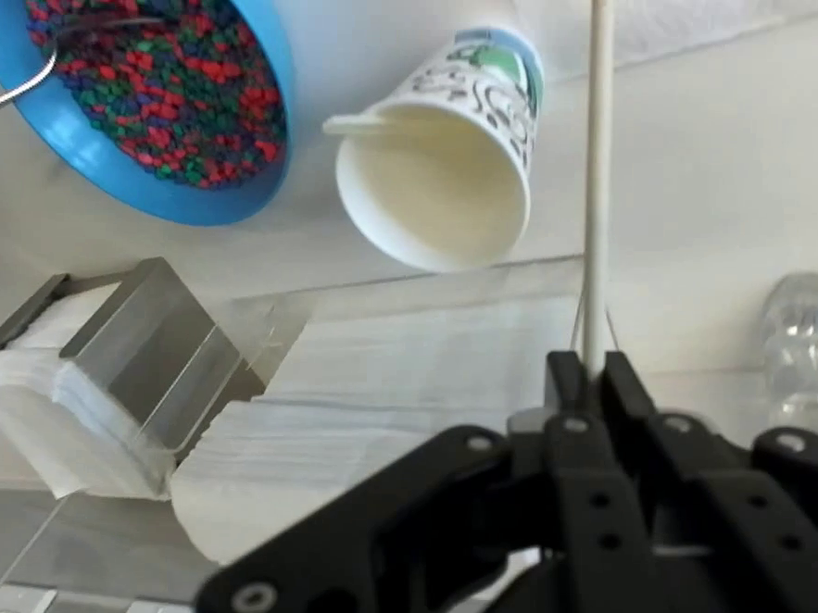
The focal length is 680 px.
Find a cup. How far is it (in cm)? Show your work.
Position in the image: (433, 172)
Edge pixels: (424, 269), (448, 44)
Apparent size = sqrt((448 - 424)^2 + (269 - 44)^2) = 226 px
Actual size: about 10.7 cm
Depth = focal length * actual size / apparent size = 680 * 10.7 / 226 = 32.2 cm
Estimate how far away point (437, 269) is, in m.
0.329
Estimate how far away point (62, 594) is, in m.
0.603
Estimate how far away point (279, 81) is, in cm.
33.1
